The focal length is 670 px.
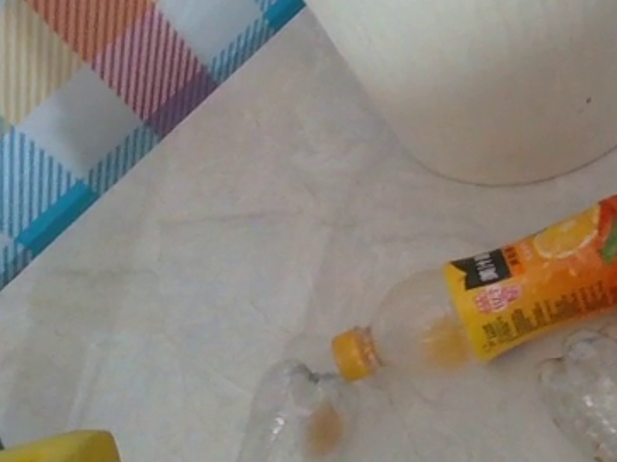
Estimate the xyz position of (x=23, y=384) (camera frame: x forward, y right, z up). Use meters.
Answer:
(0.577, -0.229, -0.124)

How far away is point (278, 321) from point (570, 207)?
221 millimetres

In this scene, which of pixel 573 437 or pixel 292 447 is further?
pixel 292 447

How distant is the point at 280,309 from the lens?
49.9 centimetres

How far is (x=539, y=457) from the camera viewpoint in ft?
1.19

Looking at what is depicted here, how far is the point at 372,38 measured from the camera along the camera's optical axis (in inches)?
14.57

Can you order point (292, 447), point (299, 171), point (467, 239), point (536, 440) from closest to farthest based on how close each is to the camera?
point (536, 440)
point (292, 447)
point (467, 239)
point (299, 171)

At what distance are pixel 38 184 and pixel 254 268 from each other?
0.948ft

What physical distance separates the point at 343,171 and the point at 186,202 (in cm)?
15.0

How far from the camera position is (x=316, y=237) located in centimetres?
51.9

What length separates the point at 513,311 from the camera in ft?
1.19

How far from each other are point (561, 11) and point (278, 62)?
370 millimetres

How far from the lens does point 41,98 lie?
0.65 m

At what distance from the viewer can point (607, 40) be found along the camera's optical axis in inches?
14.06

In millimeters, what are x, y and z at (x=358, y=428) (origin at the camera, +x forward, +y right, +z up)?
(422, 32, -124)

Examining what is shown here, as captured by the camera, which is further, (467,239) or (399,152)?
(399,152)

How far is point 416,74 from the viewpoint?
0.38 m

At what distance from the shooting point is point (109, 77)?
0.68 metres

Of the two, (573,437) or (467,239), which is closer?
(573,437)

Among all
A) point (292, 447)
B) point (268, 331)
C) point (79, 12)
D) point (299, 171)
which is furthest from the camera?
point (79, 12)

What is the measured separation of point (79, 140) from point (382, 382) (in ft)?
1.40

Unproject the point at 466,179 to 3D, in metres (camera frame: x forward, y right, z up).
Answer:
(0.479, 0.115, 0.037)

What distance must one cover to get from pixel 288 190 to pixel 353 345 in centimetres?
19.0
